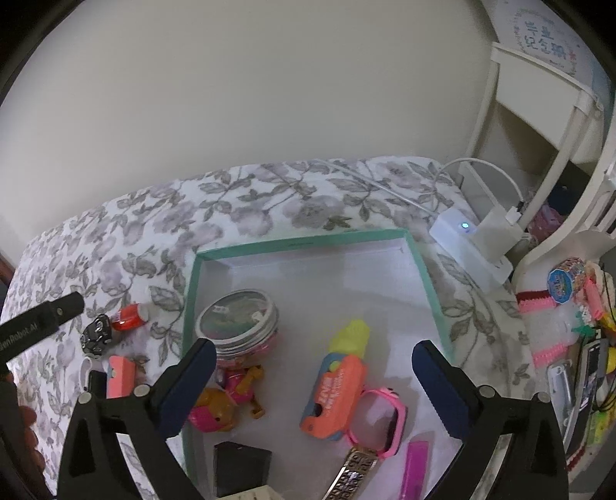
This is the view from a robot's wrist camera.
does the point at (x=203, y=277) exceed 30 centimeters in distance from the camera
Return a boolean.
False

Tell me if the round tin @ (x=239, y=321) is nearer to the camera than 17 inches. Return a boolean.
True

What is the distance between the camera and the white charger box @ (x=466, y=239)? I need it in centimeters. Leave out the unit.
23.1

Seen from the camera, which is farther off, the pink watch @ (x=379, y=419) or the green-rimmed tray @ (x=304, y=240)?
green-rimmed tray

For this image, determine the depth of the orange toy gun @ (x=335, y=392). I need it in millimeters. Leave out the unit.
156

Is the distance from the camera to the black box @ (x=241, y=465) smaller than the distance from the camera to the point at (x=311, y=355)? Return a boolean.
True

